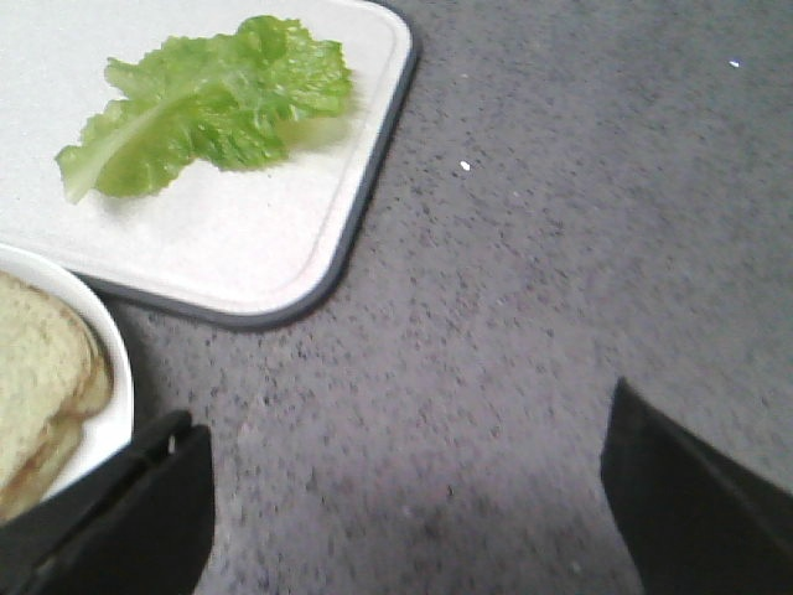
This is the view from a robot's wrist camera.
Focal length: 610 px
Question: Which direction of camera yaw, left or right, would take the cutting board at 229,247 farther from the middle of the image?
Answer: right

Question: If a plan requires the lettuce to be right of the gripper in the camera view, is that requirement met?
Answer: no

